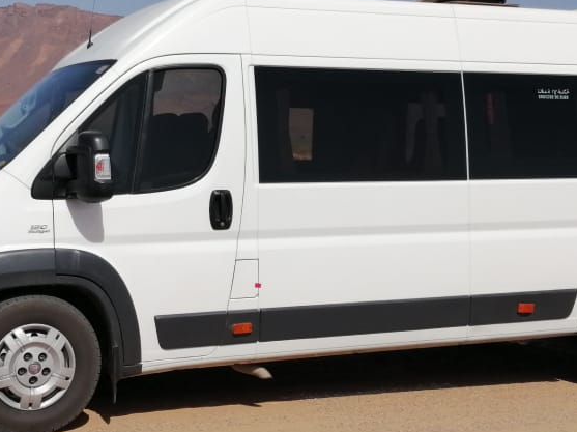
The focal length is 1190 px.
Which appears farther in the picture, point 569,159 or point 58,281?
point 569,159

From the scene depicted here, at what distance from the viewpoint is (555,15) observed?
8730 millimetres

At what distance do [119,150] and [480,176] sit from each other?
2.57 m

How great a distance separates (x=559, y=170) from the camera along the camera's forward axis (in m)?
8.53

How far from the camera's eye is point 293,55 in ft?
25.2

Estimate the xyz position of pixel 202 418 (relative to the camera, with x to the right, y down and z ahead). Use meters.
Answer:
(-0.55, 1.29, 7.68)

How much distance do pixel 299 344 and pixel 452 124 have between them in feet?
6.09

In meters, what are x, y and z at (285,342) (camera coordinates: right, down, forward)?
(-0.02, 0.81, 7.70)

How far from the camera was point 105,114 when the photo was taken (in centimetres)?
718

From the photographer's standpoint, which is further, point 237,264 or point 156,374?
point 156,374

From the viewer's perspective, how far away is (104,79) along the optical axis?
7.21 metres

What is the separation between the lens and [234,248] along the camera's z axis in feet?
24.4

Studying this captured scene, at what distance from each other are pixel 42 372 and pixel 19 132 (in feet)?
4.84

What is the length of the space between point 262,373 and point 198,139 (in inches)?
92.5

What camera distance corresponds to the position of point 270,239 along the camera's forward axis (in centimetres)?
755

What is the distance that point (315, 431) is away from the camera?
7362 millimetres

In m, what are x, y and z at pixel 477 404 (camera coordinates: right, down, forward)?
(1.30, 1.30, 8.33)

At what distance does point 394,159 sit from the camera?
7.98 metres

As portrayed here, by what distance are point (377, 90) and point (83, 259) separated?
231 cm

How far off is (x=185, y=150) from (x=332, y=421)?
1957mm
